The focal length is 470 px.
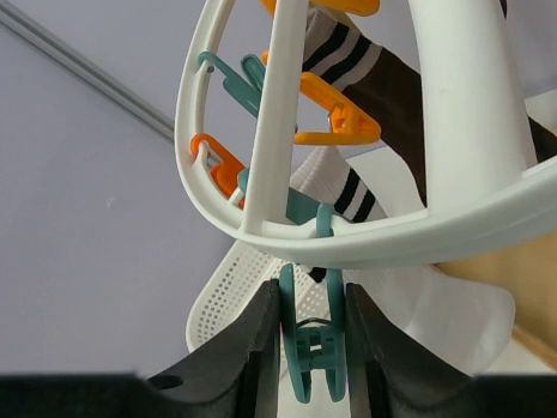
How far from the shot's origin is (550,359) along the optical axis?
0.455m

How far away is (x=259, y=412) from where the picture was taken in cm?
8.9

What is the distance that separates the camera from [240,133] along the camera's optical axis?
968 millimetres

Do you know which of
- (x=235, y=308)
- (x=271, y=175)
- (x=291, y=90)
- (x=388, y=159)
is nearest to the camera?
(x=271, y=175)

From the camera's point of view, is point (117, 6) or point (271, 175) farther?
point (117, 6)

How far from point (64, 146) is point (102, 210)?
125 millimetres

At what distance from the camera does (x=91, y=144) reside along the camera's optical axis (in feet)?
2.895

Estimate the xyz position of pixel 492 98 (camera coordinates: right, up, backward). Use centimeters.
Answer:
(4.8, 2.5, -10.2)

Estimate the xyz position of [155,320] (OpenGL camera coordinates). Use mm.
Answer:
(-232, -211, -899)

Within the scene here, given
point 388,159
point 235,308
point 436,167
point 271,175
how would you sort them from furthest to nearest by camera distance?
1. point 235,308
2. point 388,159
3. point 271,175
4. point 436,167

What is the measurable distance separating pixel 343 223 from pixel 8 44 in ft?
2.868

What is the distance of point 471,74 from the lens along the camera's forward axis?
10.6cm

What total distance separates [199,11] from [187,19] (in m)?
0.032

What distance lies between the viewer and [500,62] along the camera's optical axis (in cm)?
10.6

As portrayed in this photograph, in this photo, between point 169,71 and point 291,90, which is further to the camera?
point 169,71

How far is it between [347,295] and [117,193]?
83.0 cm

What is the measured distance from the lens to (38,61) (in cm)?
84.7

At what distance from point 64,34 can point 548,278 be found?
0.830 m

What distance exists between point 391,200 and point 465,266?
197 mm

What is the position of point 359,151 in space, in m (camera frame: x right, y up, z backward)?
(0.154, 0.108, -0.880)

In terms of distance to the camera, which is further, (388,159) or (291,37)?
(388,159)

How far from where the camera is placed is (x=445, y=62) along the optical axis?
0.111 metres

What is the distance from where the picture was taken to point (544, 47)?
0.591 meters
